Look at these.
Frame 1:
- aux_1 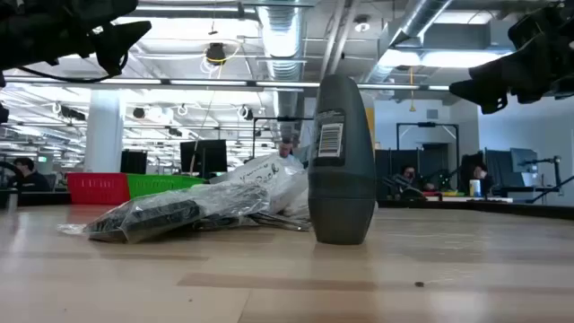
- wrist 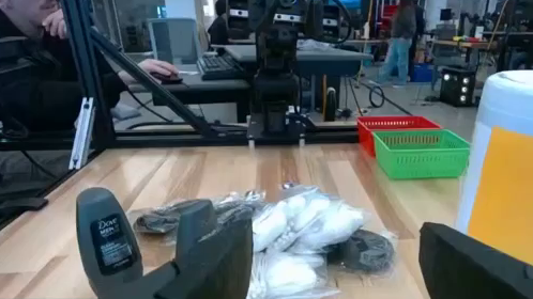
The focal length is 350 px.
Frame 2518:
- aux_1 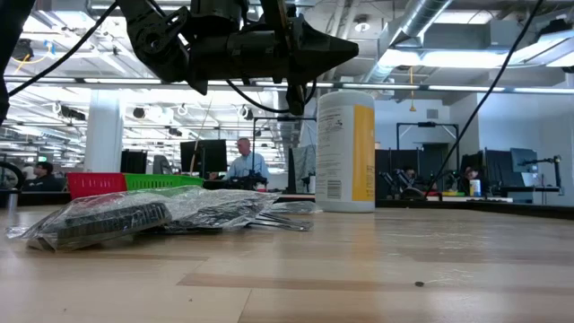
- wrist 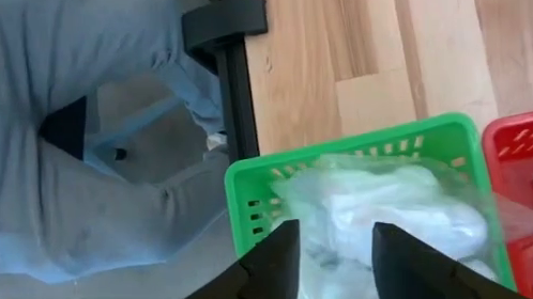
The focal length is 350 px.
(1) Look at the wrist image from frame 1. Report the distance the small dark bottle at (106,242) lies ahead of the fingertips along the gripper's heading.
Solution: Roughly 162 millimeters ahead of the tips.
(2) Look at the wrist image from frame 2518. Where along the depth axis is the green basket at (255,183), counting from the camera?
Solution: 171 millimeters or so.
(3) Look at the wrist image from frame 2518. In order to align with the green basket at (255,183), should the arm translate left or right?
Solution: Left, that's it.
